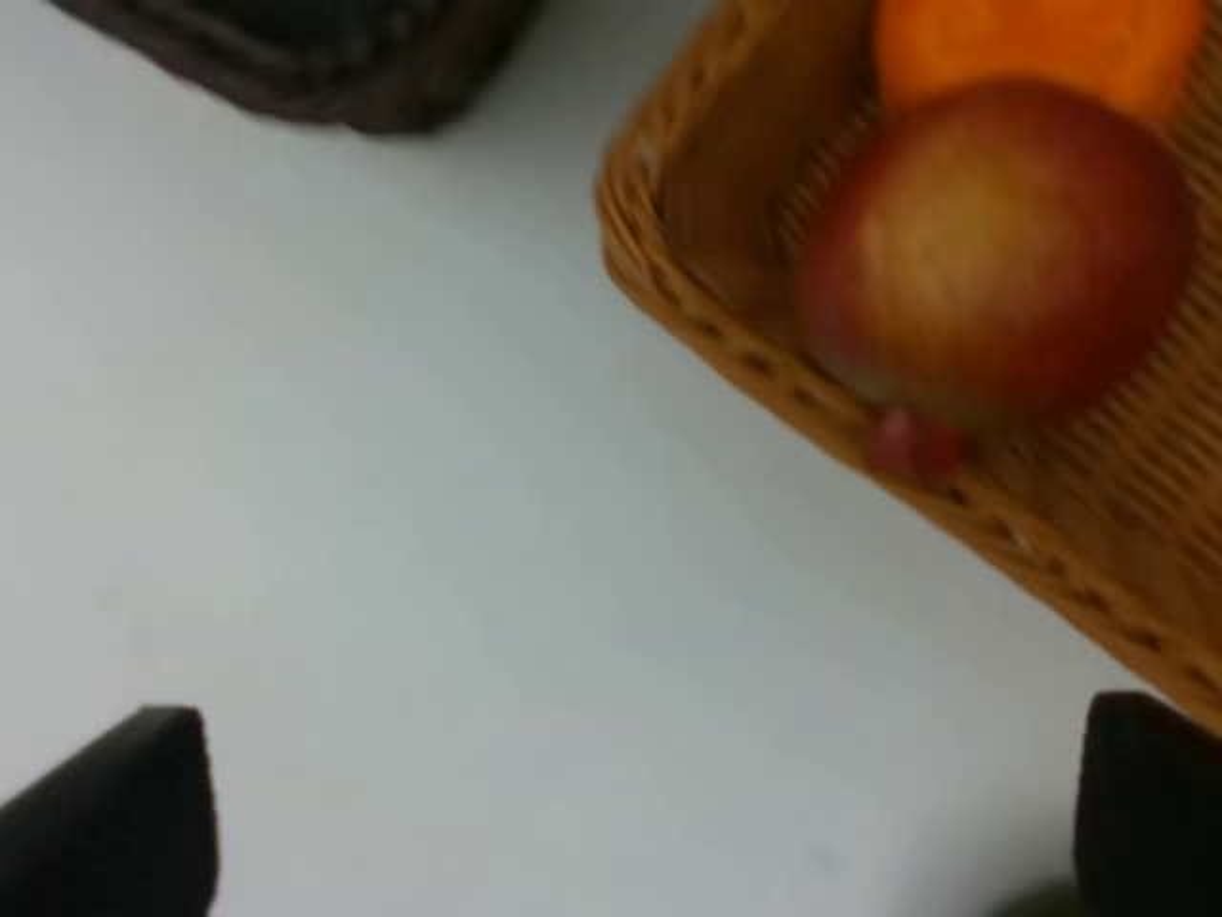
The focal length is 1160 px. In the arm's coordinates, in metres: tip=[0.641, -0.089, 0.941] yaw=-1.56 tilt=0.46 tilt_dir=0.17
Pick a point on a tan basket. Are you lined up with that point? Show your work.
Tan basket: pixel (1096, 511)
Going straight down, the gripper lands at: (653, 602)
Gap right in the image: about 0.126 m
Gap up in the image: about 0.029 m
Image right, in the arm's axes = (cos(yaw), sin(yaw)) = (cos(-1.56), sin(-1.56)) = (0.011, -1.000)
Image up, in the arm's axes = (-sin(yaw), cos(yaw)) = (1.000, 0.011)
Move = gap right * image right + gap up * image up = 0.126 * (0.011, -1.000) + 0.029 * (1.000, 0.011) = (0.030, -0.126) m
Target = tip + move = (0.641, -0.089) + (0.030, -0.126) = (0.671, -0.215) m
Distance to move = sqrt(0.030^2 + (-0.126)^2) = 0.130 m
Lined up (within 0.02 m)? 0.130 >= 0.02, so no
